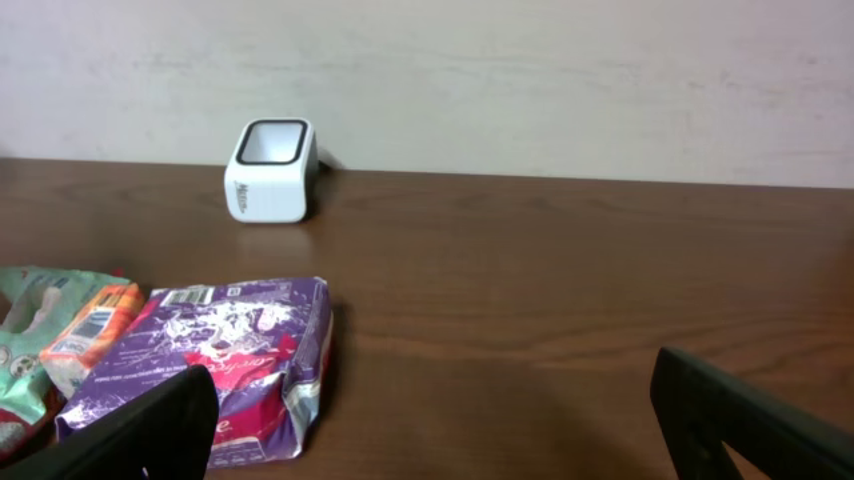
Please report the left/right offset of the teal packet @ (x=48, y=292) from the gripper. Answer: 24.9 centimetres to the left
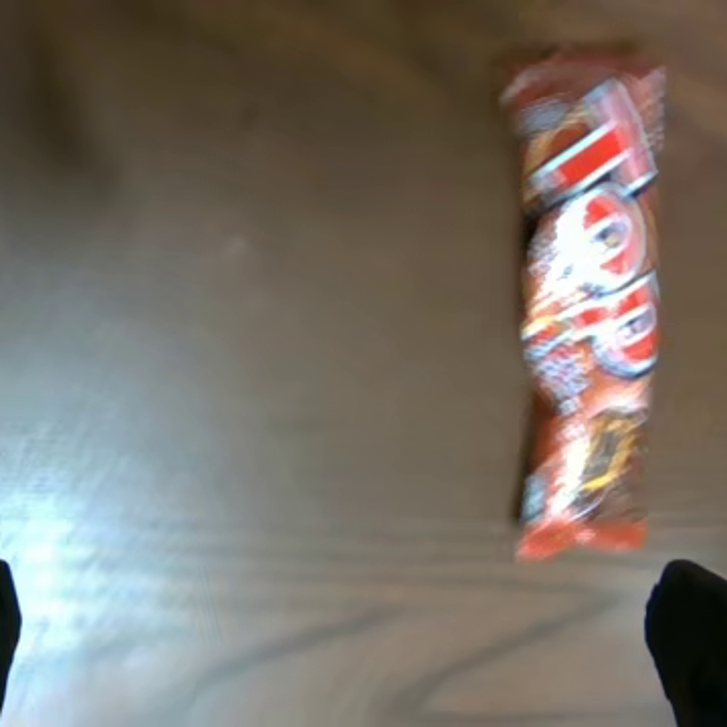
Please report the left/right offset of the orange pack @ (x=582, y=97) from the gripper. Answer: 7.4 centimetres to the right
